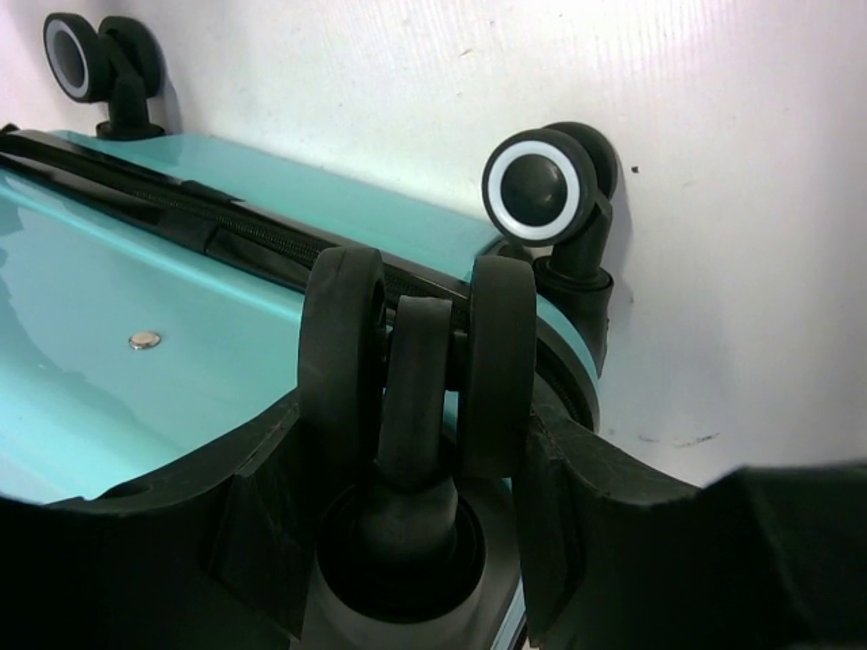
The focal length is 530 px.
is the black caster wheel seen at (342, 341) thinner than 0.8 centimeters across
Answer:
nope
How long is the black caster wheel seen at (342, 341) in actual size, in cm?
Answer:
5.1 centimeters
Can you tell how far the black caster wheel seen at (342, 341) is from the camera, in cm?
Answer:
11.6 centimeters
